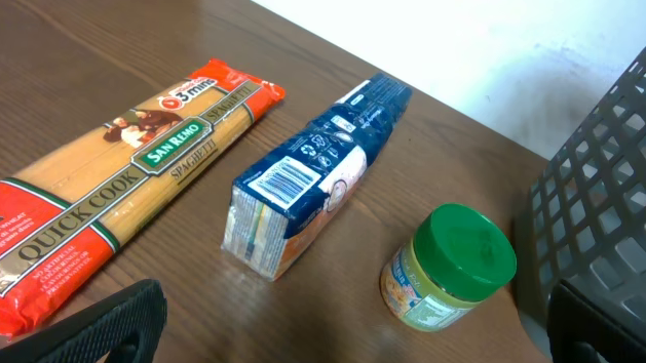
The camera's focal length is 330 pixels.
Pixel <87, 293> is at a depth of 8.1 inches.
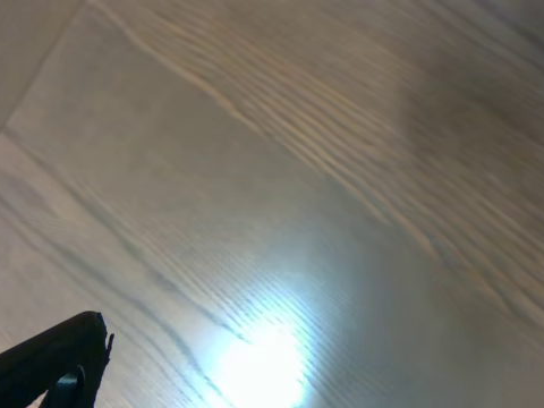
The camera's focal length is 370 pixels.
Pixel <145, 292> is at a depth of 16.5 inches.
